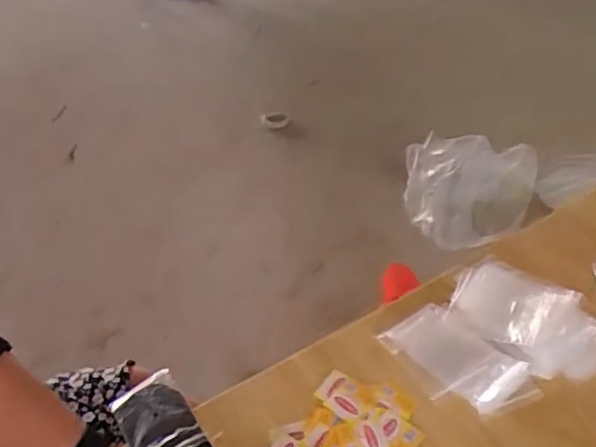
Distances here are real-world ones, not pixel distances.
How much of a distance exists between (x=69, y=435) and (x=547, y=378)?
1.416 ft

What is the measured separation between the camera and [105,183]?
195.2 cm

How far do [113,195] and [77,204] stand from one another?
119mm

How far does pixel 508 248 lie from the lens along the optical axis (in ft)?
2.481

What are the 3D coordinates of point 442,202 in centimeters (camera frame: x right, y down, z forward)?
(35.2, -5.0, 143.9)

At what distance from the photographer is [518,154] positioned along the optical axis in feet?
4.600

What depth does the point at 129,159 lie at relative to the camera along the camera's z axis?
2020 mm

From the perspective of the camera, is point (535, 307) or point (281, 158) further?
point (281, 158)

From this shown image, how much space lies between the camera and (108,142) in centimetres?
206.0

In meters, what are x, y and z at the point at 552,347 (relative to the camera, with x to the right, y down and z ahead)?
(0.252, 0.123, 0.587)

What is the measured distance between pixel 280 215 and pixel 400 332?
3.489 feet

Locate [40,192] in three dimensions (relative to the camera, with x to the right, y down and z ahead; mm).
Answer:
(-840, -99, 1934)

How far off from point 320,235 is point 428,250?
0.965 ft

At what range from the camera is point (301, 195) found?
5.582 ft

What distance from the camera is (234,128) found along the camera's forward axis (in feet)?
6.452

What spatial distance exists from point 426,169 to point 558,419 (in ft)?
3.039

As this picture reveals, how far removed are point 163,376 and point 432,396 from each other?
27.4 centimetres

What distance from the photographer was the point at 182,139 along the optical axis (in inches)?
80.66

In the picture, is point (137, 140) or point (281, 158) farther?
point (137, 140)

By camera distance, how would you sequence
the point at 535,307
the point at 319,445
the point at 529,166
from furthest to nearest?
the point at 529,166, the point at 535,307, the point at 319,445

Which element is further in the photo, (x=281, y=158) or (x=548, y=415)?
(x=281, y=158)

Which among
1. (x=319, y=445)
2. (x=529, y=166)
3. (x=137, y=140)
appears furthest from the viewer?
(x=137, y=140)

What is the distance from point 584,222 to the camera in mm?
723
